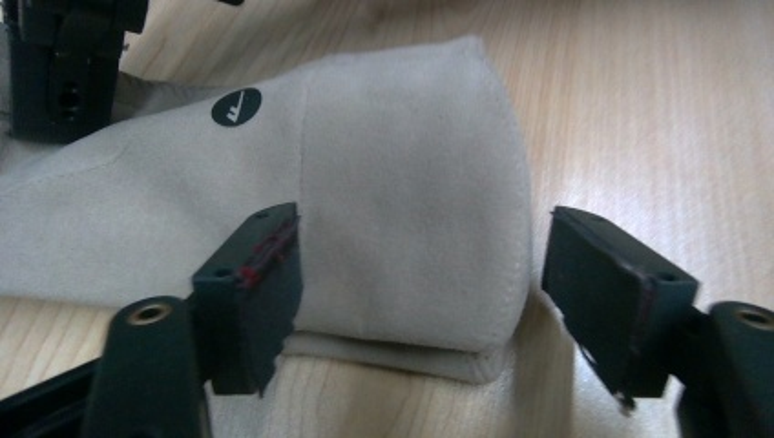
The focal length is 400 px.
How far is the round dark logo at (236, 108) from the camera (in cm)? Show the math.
True size ≈ 1.5 cm
Edge pixels: (213, 120), (259, 97)
Size in the image = √((259 - 213)² + (120 - 97)²) = 51 px
Depth = focal length × true size / size in the image = 400 × 1.5 / 51 = 11.8 cm
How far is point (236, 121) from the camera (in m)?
0.114
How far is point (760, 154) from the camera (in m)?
0.118
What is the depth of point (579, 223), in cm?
8.1
